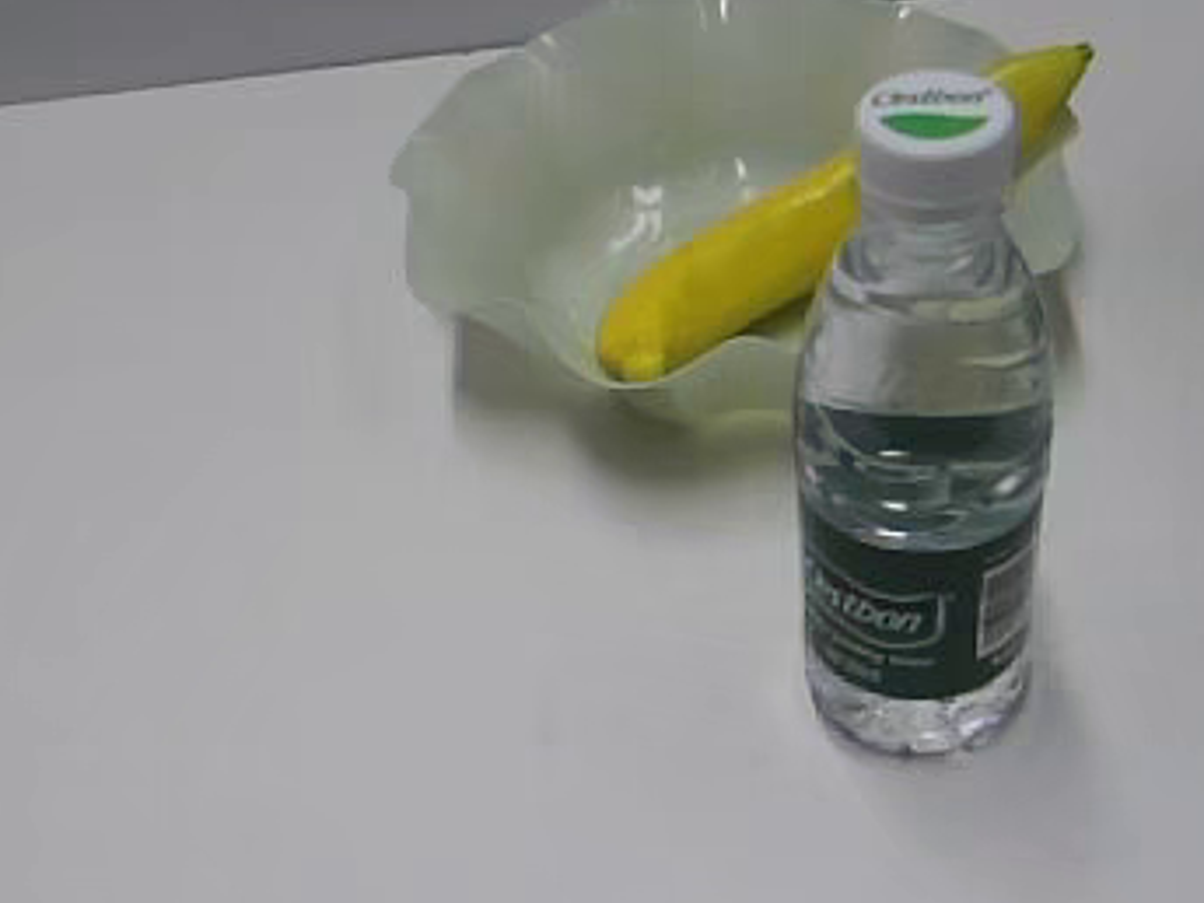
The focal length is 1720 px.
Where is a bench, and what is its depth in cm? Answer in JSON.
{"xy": [159, 656], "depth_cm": 47.8}
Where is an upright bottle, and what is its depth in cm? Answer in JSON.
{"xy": [922, 428], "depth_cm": 35.9}
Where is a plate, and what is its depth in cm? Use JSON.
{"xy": [523, 145], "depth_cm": 58.6}
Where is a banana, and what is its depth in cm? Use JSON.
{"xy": [768, 239], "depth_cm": 53.7}
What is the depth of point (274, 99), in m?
0.683
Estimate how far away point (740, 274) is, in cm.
53.2
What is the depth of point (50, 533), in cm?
51.5
